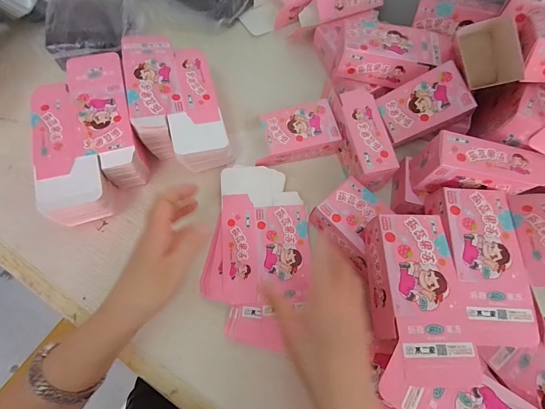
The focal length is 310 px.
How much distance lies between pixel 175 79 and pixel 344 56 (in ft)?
0.781

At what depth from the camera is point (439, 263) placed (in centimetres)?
31.3

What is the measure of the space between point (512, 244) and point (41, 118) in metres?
0.566

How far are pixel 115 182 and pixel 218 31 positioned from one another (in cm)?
32.9

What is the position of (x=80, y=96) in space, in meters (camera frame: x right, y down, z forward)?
(-0.250, -0.141, 0.398)

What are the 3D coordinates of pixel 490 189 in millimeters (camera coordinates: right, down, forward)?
(251, -18, 352)

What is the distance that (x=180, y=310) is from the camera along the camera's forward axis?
1.242ft

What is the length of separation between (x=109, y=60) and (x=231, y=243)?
0.305 metres

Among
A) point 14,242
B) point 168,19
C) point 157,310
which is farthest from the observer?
point 168,19

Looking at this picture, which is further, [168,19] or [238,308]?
[168,19]

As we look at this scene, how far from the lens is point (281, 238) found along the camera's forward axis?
1.321ft

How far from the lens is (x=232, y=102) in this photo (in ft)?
1.628

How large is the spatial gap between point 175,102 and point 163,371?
1.094 ft

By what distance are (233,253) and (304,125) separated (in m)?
0.202

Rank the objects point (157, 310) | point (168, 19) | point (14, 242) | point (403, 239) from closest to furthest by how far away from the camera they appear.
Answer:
point (157, 310)
point (403, 239)
point (14, 242)
point (168, 19)

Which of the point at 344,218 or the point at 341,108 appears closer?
the point at 344,218

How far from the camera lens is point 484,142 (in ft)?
1.135

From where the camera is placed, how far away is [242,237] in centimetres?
40.1

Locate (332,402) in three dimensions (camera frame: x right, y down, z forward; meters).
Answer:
(0.047, 0.156, 0.241)

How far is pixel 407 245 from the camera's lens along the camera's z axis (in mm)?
321

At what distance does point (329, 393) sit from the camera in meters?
0.243

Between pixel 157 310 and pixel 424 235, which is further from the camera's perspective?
pixel 424 235

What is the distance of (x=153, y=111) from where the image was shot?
39.7 cm
